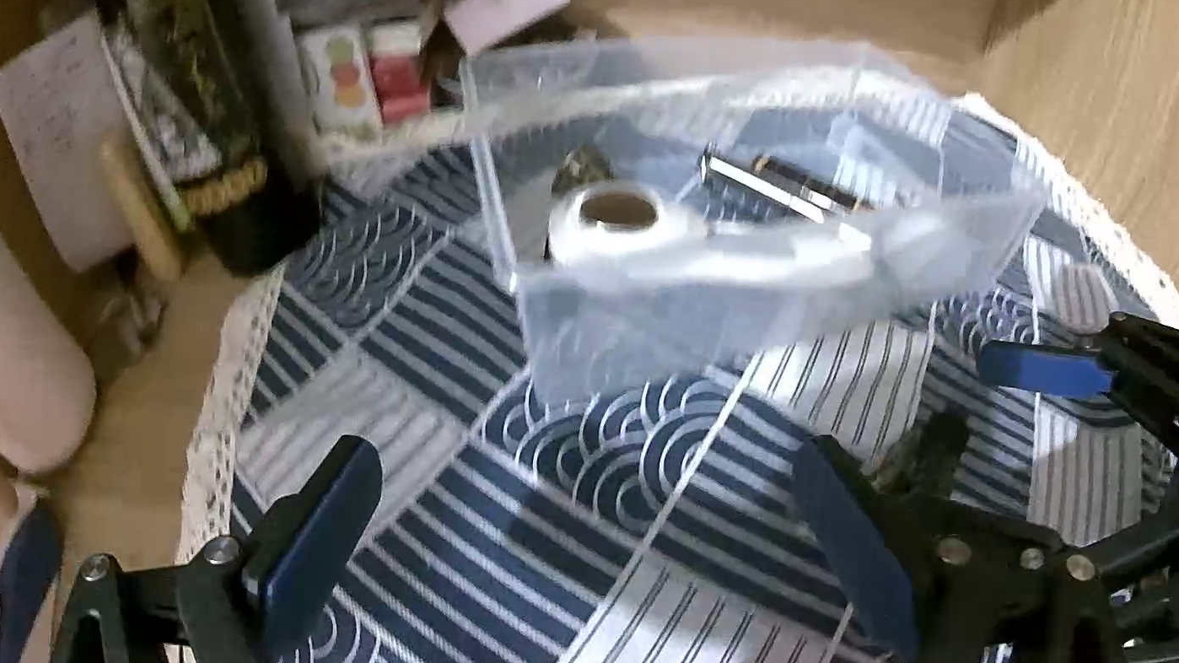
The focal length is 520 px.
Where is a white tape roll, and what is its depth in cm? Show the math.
Position in the image: (604, 217)
Edge pixels: (549, 230), (682, 205)
Size in pixels = sqrt((682 - 549)**2 + (230 - 205)**2) = 135 px
Actual size ~ 5.5 cm
Distance from the camera = focal length * actual size / size in pixels = 520 * 5.5 / 135 = 21.2 cm
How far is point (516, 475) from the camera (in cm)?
16.7
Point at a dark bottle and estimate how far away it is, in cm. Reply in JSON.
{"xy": [239, 209], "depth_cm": 21.3}
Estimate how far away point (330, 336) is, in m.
0.205
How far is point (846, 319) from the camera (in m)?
0.201
